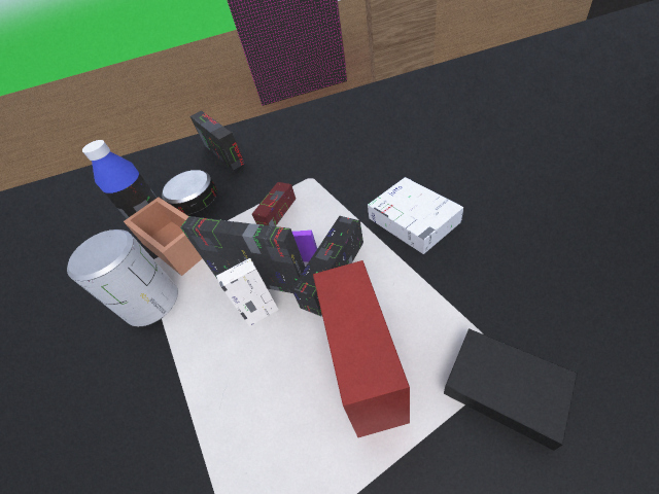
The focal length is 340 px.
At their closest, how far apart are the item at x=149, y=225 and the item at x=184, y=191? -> 1.0 cm.
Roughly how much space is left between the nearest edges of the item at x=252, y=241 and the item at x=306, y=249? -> 3.0 cm.
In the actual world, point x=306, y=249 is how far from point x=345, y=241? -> 5.7 cm.
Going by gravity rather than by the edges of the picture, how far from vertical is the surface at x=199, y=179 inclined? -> 90 degrees.
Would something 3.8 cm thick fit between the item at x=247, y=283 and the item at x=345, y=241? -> Nope.
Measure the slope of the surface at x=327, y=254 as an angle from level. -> 0 degrees.
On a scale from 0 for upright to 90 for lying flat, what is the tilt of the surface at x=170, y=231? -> 90 degrees.
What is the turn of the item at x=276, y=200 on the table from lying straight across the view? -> 64 degrees.
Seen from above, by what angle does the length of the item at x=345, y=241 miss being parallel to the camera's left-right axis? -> 62 degrees.
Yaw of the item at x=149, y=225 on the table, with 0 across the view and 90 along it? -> 40 degrees.
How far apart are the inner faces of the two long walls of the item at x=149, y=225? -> 4.7 cm.
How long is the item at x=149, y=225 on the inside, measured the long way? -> 10.1 cm.
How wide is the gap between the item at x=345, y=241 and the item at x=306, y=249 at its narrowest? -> 1.3 cm.
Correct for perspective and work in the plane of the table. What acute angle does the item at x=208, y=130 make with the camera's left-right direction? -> 51 degrees.
